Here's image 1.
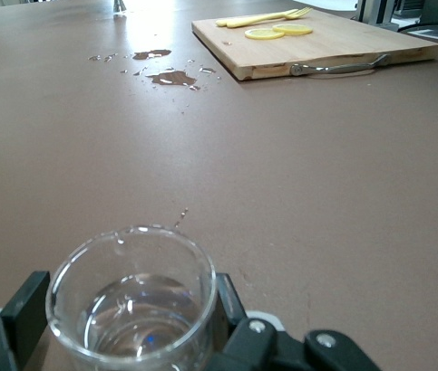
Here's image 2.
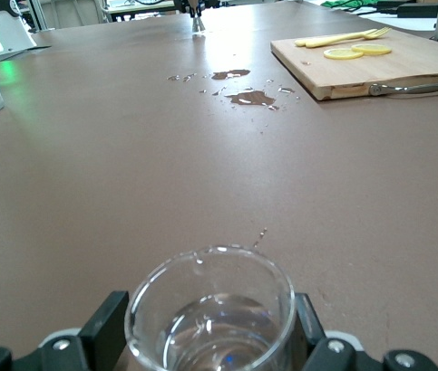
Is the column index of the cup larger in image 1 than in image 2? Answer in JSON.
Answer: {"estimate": "no"}
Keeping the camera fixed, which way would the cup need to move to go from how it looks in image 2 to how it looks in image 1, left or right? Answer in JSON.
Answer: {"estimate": "left"}
